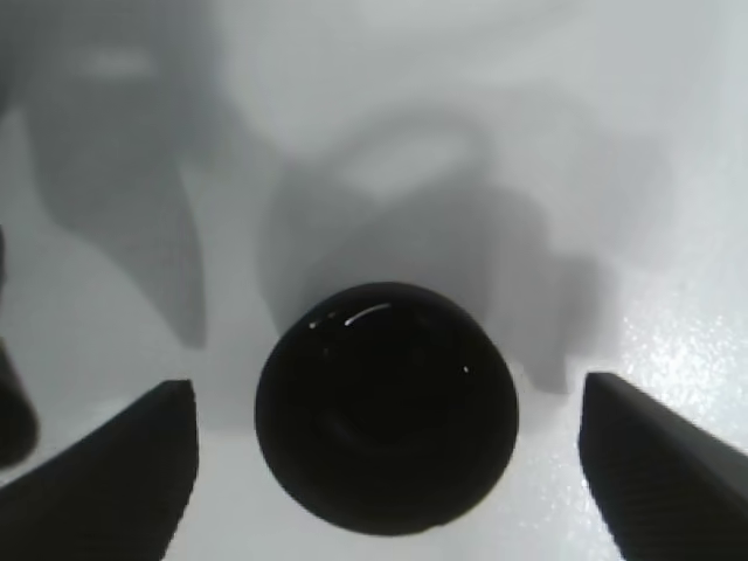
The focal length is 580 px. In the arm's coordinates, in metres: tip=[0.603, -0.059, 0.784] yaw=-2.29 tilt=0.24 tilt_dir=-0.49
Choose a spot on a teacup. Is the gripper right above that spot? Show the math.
Teacup: pixel (386, 403)
Spot straight below the gripper: (379, 360)
Offset right in the image ≈ 0.002 m
Offset up in the image ≈ -0.011 m
Image right, in the arm's axes = (cos(yaw), sin(yaw)) = (cos(-2.29), sin(-2.29)) = (-0.659, -0.752)
Image up, in the arm's axes = (-sin(yaw), cos(yaw)) = (0.752, -0.659)
Move = offset right · image right + offset up · image up = 0.002 · (-0.659, -0.752) + (-0.011) · (0.752, -0.659) = (-0.010, 0.006) m
Target = tip + move = (0.603, -0.059) + (-0.010, 0.006) = (0.593, -0.053) m
Distance to move = √((-0.010)² + 0.006²) = 0.012 m
Lined up (within 0.02 m)? 0.012 < 0.02, so yes
